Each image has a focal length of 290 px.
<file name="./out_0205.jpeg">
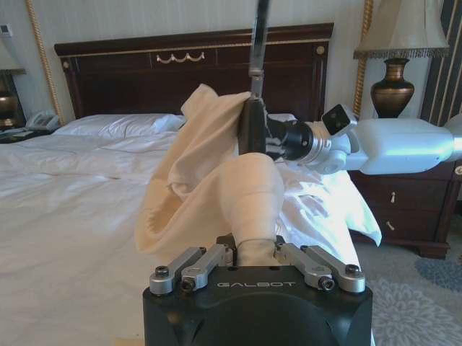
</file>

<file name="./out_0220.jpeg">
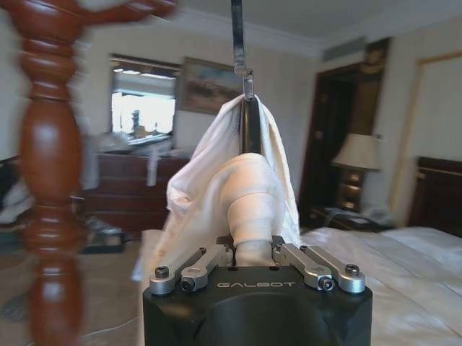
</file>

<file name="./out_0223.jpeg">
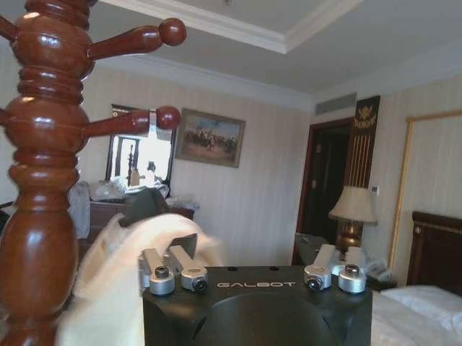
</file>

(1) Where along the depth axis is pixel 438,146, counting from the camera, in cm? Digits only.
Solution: 224
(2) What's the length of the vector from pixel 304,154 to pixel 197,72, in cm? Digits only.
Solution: 182
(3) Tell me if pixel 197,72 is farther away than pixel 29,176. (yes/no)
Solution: Yes.
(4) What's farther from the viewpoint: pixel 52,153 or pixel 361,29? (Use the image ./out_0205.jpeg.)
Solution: pixel 361,29
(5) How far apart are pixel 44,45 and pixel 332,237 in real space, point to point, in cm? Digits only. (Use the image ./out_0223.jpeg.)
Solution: 392
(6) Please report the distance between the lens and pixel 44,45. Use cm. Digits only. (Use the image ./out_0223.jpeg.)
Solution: 31
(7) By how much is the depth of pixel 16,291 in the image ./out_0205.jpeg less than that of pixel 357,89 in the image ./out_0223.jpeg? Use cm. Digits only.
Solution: 258
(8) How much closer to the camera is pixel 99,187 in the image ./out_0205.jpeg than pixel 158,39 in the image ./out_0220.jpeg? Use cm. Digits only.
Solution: 212
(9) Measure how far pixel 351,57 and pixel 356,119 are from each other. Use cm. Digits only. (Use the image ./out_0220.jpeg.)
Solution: 75
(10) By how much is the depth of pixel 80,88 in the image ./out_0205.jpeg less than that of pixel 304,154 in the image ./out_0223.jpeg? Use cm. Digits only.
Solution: 180
